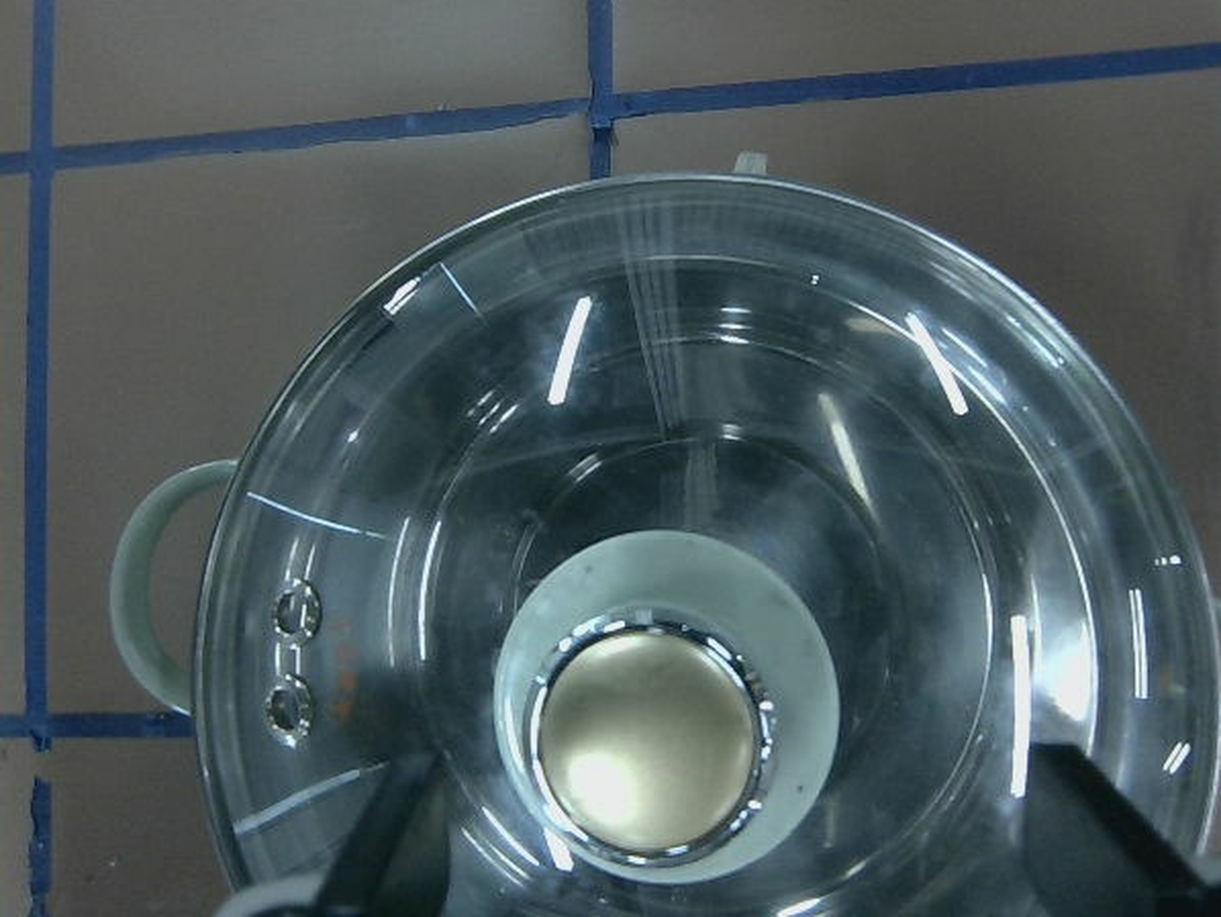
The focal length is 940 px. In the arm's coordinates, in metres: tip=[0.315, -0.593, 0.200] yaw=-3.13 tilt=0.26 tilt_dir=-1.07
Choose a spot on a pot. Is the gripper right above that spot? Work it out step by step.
Pot: at (687, 666)
Spot straight below the gripper: (729, 775)
Error right in the image ~ -0.007 m
Error up in the image ~ 0.018 m
Image right, in the arm's axes = (cos(yaw), sin(yaw)) = (cos(-3.13), sin(-3.13)) = (-1.000, -0.012)
Image up, in the arm's axes = (-sin(yaw), cos(yaw)) = (0.012, -1.000)
Move = error right * image right + error up * image up = -0.007 * (-1.000, -0.012) + 0.018 * (0.012, -1.000) = (0.007, -0.018) m
New position = tip + move = (0.315, -0.593) + (0.007, -0.018) = (0.322, -0.611) m
Length of the move = sqrt(0.007**2 + (-0.018)**2) = 0.019 m
Lined up (within 0.02 m)? 0.019 < 0.02, so yes
